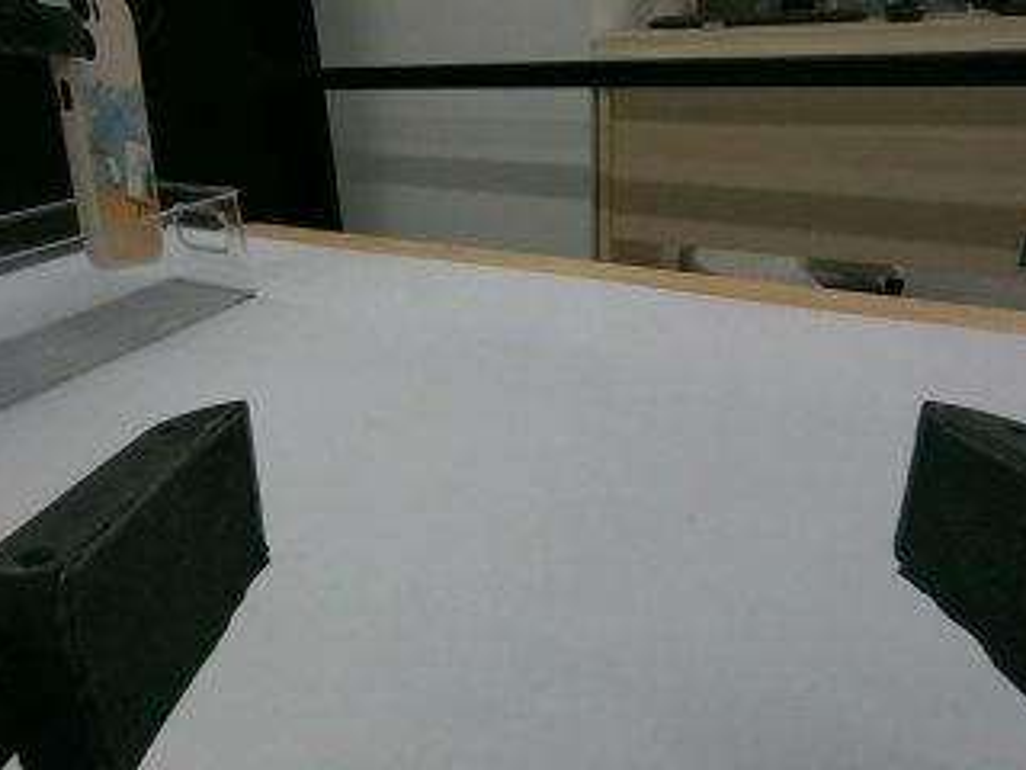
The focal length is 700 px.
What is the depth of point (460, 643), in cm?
20.7
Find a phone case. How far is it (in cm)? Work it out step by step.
Position in the image: (107, 142)
Edge pixels: (66, 137), (145, 126)
Span in pixels = sqrt((145 - 66)^2 + (137 - 126)^2) = 80 px
Real span ≈ 4.6 cm
Distance = focal length * real span / span in pixels = 700 * 4.6 / 80 = 40.2 cm
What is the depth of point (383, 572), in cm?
23.5
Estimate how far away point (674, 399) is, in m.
0.329
